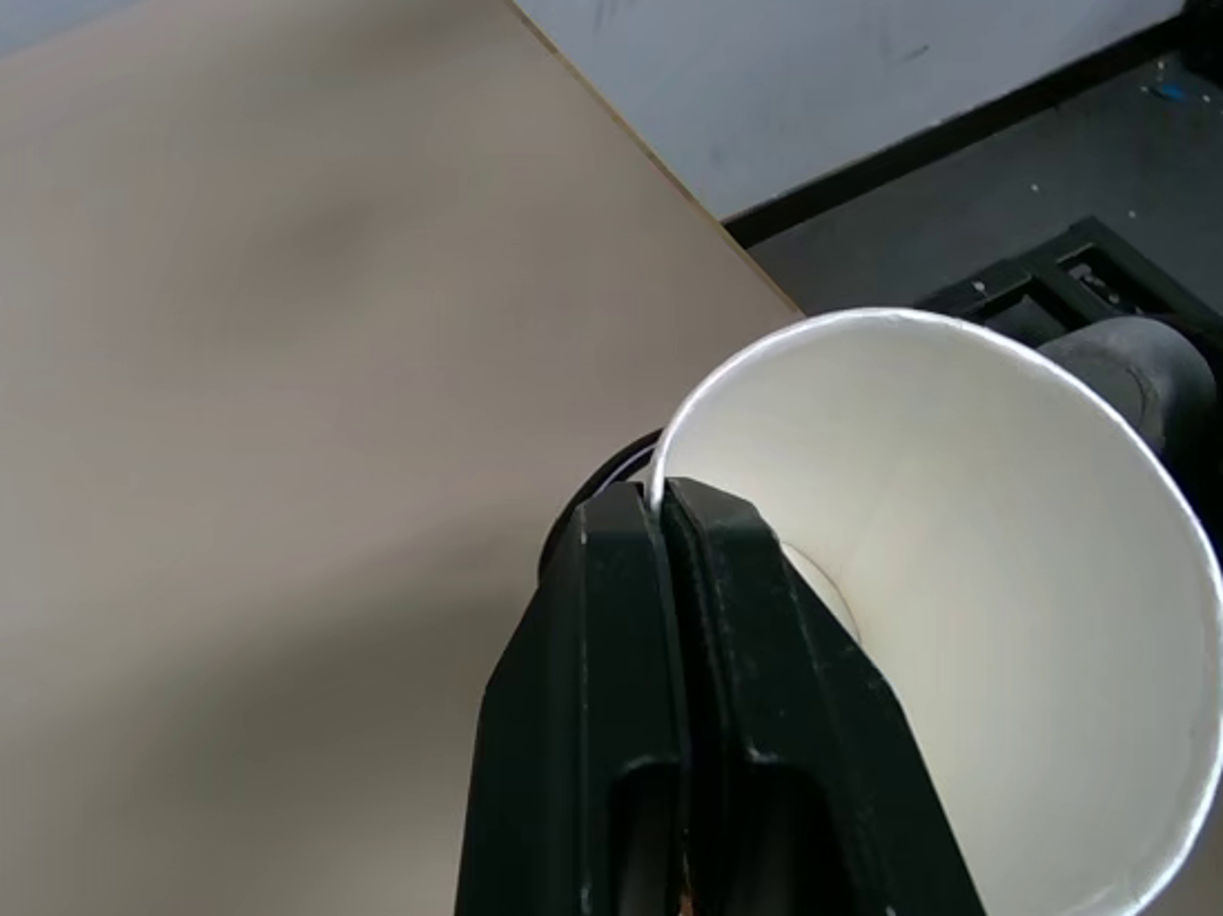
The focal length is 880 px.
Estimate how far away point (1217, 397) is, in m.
0.404
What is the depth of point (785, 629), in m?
0.067
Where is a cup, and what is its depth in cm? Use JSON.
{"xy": [950, 531], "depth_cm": 13.3}
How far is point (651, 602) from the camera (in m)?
0.069
